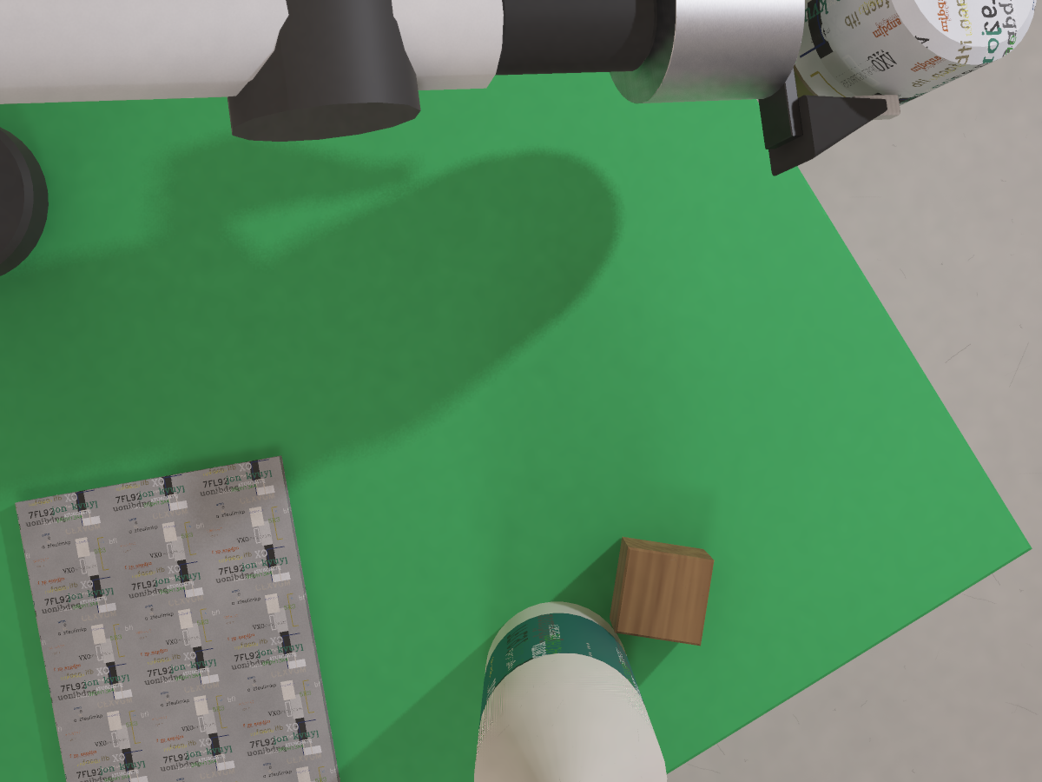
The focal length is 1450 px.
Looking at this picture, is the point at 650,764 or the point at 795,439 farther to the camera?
the point at 795,439

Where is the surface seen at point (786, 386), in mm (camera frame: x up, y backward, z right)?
(3, -886, 163)

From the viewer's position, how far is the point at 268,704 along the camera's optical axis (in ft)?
2.888

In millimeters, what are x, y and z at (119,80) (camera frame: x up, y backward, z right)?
(111, -517, -144)

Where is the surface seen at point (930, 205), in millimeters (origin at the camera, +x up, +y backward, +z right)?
(210, -1640, 464)

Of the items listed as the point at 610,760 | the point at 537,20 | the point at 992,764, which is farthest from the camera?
the point at 992,764

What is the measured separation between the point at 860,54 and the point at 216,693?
52.9cm

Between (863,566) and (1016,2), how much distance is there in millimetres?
379

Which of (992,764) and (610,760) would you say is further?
(992,764)

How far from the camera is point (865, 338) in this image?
0.885 m

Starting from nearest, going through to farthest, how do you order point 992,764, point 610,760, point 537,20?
point 537,20, point 610,760, point 992,764

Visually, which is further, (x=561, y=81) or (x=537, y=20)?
(x=561, y=81)

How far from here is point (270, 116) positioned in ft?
1.796

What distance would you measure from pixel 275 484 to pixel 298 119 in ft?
1.185

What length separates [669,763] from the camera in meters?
0.891

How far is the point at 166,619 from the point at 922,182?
108.1 centimetres

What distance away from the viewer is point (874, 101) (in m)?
0.655

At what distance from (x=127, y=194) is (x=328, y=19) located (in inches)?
15.08

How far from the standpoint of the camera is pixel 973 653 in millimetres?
1652

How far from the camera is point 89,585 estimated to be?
2.882 ft

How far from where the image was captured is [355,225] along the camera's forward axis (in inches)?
34.76

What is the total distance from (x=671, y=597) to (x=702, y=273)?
7.81 inches

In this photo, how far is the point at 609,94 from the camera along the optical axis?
34.70 inches
